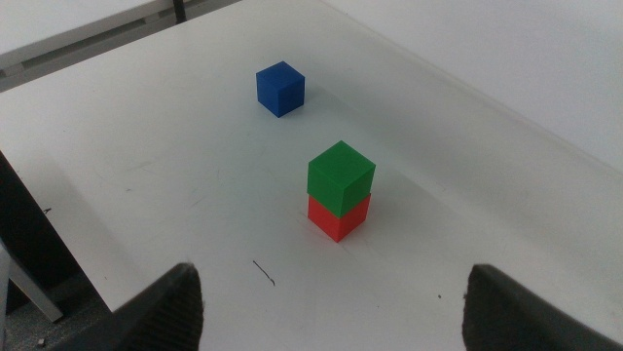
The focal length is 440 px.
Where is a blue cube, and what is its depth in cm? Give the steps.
Position in the image: (279, 79)
Edge pixels: (271, 66), (291, 110)
Span in the image = √((291 − 271)² + (110 − 66)²) = 48 px
Physical span ≈ 7.0 cm
Distance = focal length × physical span ÷ span in the image = 440 × 7.0 ÷ 48 = 64.2 cm
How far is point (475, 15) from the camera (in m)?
0.668
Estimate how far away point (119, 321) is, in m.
0.084
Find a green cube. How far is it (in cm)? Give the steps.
Position in the image: (341, 174)
Edge pixels: (320, 202), (359, 153)
Span in the image = √((359 − 320)² + (202 − 153)²) = 63 px
Physical span ≈ 6.9 cm
Distance = focal length × physical span ÷ span in the image = 440 × 6.9 ÷ 63 = 48.2 cm
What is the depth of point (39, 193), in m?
0.545
